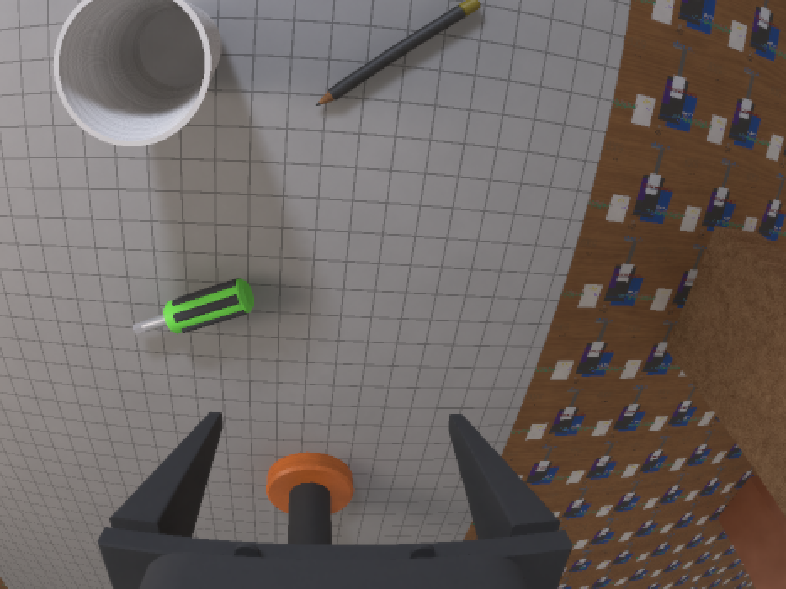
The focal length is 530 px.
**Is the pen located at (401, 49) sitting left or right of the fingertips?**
Right, that's it.

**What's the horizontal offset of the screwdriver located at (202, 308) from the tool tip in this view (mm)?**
It comes to 99 millimeters to the left.

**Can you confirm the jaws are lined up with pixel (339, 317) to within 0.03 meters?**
No.

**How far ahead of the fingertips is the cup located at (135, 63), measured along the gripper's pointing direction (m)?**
Looks like 0.182 meters.

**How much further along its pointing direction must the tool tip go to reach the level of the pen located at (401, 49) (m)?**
0.192 meters in the pointing direction.

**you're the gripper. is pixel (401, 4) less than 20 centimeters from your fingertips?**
No.

